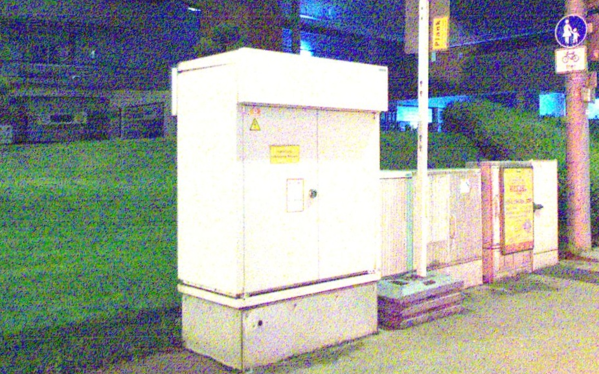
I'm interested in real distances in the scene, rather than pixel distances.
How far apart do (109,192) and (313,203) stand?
481 cm

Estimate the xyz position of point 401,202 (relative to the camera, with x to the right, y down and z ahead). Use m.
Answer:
(0.87, 0.13, 5.48)

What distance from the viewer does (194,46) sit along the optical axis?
13.2m

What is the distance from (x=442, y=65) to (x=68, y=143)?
40281mm

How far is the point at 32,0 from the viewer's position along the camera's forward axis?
47840 millimetres

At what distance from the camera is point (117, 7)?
50.3 meters

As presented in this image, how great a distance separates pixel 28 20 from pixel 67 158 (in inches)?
1647

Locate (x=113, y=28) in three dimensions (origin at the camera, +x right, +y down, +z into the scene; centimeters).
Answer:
(-1473, -1206, 5034)

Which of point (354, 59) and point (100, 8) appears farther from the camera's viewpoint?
point (100, 8)

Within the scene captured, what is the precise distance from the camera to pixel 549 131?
482 inches

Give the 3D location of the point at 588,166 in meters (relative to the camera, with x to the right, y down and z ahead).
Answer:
(4.23, -0.29, 9.31)

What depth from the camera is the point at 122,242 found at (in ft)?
20.9

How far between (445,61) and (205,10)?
18920 millimetres

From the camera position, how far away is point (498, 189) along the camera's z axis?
655cm

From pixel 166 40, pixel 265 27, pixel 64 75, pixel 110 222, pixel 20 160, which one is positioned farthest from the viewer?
pixel 166 40

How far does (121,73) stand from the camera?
1998 inches

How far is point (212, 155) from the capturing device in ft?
13.4

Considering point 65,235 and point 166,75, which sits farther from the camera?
point 166,75

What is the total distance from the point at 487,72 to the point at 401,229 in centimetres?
4368

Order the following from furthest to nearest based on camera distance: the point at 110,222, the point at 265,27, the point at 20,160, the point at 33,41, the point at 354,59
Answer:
the point at 33,41
the point at 265,27
the point at 20,160
the point at 110,222
the point at 354,59

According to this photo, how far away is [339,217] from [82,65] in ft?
160

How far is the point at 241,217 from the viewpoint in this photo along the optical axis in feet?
12.7

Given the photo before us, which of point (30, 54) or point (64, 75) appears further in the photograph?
point (30, 54)
